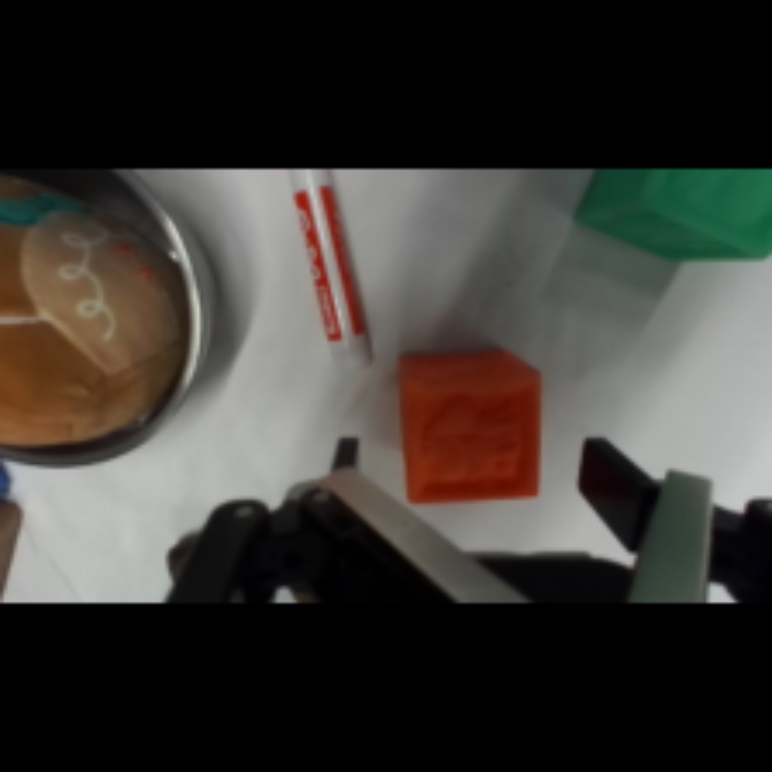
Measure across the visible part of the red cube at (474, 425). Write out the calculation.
Physical size ≈ 5.6 cm
Edges: (401, 425), (539, 425)
Size in pixels = 539 − 401 = 138 px
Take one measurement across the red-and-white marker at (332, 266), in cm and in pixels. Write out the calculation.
Physical size ≈ 1.7 cm
Edges: (313, 271), (350, 262)
Size in pixels = √((350 − 313)² + (271 − 262)²) = 38 px
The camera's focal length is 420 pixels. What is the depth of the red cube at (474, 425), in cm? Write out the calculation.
Depth = focal length × physical size ÷ size in pixels = 420 × 5.6 ÷ 138 = 17.0 cm
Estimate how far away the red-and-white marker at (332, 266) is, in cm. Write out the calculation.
Depth = focal length × physical size ÷ size in pixels = 420 × 1.7 ÷ 38 = 18.8 cm
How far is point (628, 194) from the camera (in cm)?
15.4
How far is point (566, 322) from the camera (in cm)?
21.0
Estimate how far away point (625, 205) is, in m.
0.156
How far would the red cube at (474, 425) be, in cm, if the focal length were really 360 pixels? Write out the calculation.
Depth = focal length × physical size ÷ size in pixels = 360 × 5.6 ÷ 138 = 14.6 cm
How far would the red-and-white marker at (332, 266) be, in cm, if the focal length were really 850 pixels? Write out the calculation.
Depth = focal length × physical size ÷ size in pixels = 850 × 1.7 ÷ 38 = 38.0 cm
